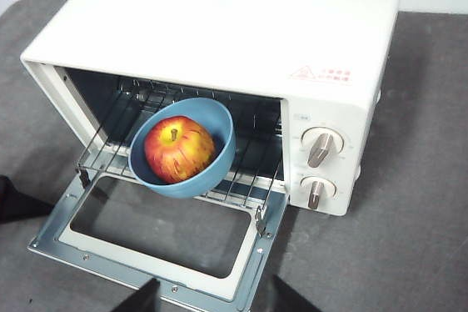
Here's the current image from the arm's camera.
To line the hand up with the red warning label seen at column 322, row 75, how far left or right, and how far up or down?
Right: 89mm; up: 55mm.

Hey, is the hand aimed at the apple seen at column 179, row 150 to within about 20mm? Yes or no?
No.

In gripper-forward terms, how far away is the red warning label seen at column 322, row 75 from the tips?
218mm.

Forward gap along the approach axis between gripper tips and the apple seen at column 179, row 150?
274mm.

